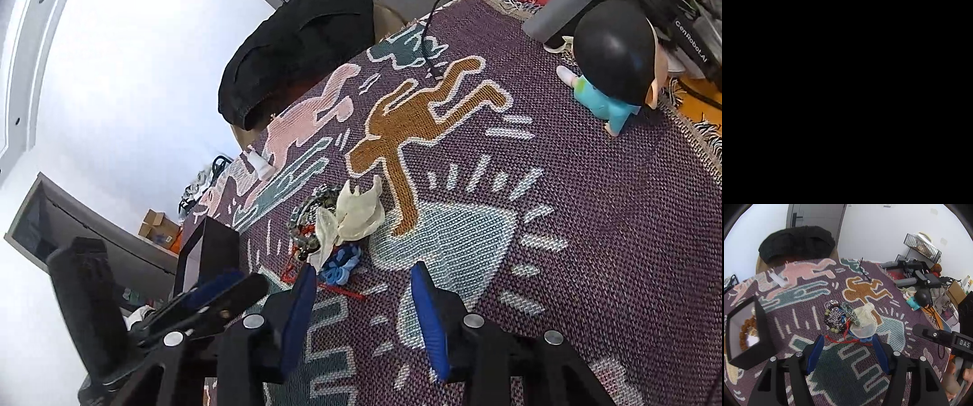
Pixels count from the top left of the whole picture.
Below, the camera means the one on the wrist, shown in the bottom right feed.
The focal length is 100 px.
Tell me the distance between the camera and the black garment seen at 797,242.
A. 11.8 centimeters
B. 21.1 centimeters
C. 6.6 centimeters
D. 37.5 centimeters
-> D. 37.5 centimeters
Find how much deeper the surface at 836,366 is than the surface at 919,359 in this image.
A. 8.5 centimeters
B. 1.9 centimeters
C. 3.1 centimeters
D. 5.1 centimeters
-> A. 8.5 centimeters
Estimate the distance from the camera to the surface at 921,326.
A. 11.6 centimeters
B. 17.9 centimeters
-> A. 11.6 centimeters
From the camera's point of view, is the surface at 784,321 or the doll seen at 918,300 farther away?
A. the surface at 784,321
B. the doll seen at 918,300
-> B. the doll seen at 918,300
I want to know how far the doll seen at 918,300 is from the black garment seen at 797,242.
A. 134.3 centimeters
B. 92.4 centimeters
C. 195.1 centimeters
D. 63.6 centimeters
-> D. 63.6 centimeters
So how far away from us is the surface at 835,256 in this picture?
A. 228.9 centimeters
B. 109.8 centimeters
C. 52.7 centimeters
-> C. 52.7 centimeters
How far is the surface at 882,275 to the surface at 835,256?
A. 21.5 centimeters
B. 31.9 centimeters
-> B. 31.9 centimeters
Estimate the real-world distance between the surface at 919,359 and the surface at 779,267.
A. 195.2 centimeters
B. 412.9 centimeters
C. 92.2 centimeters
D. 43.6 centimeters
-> D. 43.6 centimeters
